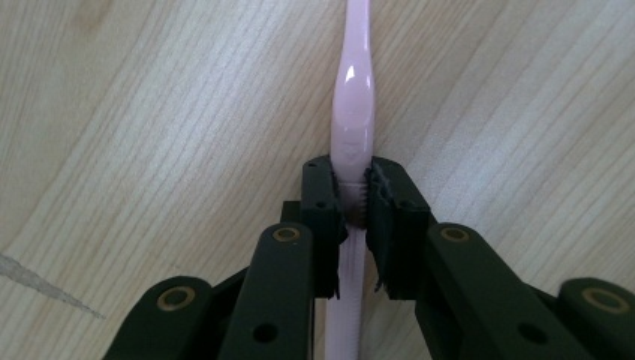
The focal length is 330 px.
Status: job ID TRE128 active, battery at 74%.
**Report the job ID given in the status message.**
TRE128

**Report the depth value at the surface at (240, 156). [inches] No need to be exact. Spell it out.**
Four inches.

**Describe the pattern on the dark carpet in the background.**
There is no dark carpet; the background is a pale surface with a wood-grain pattern.

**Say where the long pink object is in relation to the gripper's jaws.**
The long pink object is between the gripper's two jaws.

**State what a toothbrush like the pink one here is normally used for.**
Brushing teeth

